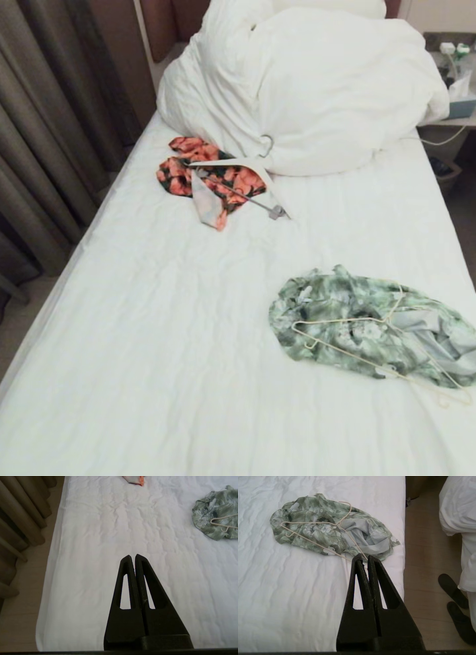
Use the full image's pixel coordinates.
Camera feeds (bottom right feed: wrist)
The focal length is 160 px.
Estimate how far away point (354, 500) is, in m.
0.740
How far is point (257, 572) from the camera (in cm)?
57.5
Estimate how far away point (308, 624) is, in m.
0.501
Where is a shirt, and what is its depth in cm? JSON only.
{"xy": [329, 528], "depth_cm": 61.7}
